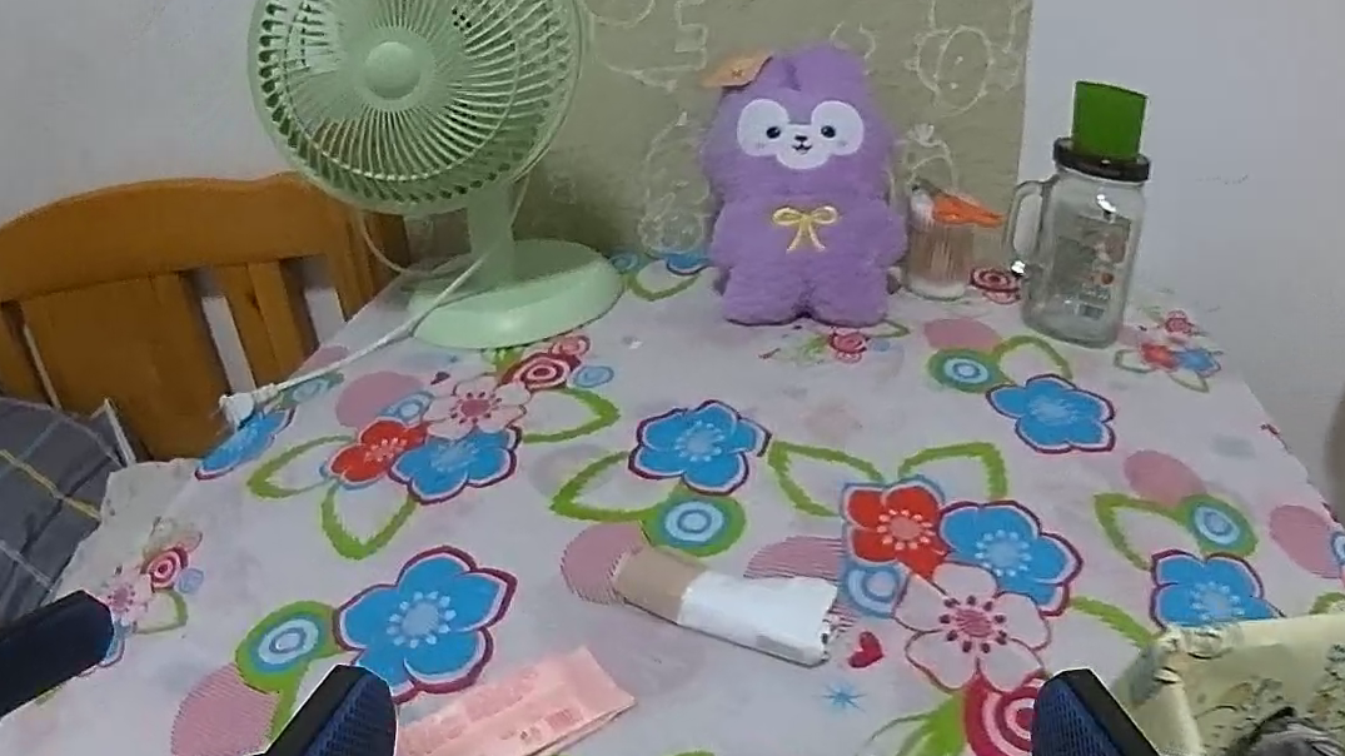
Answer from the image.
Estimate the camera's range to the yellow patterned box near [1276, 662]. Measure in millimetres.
178 millimetres, roughly.

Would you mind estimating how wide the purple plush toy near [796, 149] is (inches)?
Probably around 4.9 inches.

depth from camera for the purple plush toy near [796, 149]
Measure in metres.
0.514 metres or so.

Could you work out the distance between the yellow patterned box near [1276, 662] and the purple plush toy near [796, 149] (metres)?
About 0.449 metres, straight-line.

